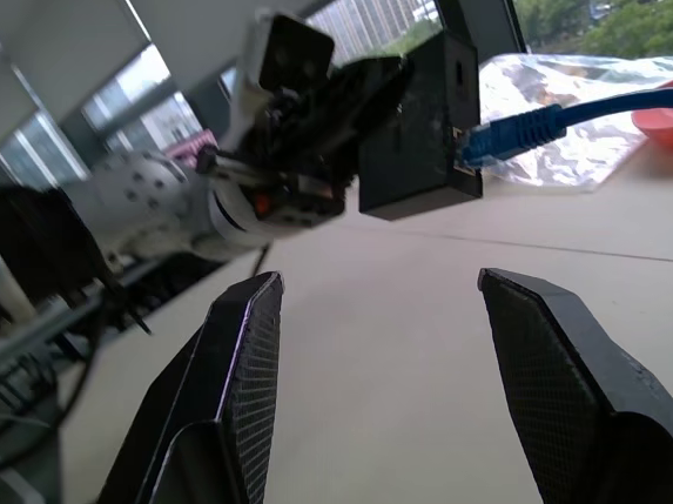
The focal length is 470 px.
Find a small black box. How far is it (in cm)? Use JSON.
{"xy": [410, 176], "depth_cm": 14.9}
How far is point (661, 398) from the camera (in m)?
0.060
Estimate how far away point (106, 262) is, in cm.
25.7
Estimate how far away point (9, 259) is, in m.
0.226
